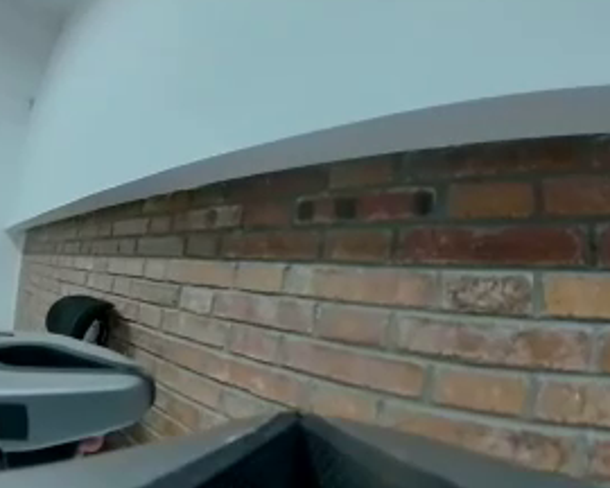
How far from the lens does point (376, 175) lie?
483 millimetres

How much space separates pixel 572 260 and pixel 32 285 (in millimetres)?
2166

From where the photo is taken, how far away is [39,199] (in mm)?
1183

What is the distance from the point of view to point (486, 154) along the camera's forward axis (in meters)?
0.394

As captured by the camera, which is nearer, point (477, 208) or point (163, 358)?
point (477, 208)

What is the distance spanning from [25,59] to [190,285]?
2.609 meters

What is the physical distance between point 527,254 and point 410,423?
0.827ft

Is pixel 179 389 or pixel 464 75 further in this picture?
pixel 179 389

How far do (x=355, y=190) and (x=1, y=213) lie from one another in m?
2.463

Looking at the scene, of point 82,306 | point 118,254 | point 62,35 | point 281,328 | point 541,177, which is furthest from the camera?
point 62,35

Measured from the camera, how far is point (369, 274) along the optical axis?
0.464 m

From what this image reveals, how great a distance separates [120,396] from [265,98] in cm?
41.1

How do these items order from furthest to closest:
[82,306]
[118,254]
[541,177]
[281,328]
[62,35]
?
[62,35] > [118,254] > [82,306] > [281,328] > [541,177]

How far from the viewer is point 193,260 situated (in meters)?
0.701

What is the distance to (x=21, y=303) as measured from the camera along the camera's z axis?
5.568 ft

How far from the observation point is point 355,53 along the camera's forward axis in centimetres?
36.9

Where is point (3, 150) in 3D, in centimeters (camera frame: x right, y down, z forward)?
(-203.2, -64.0, 184.6)

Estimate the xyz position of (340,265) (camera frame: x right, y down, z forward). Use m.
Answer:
(0.051, 0.031, 0.495)

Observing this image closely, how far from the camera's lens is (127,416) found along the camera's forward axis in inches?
5.29

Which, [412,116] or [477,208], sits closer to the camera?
[412,116]

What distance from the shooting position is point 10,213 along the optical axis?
1.703 m

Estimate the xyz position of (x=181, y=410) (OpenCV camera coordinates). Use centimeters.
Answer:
(-25.6, 34.2, 64.4)

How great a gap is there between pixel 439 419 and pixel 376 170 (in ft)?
1.132
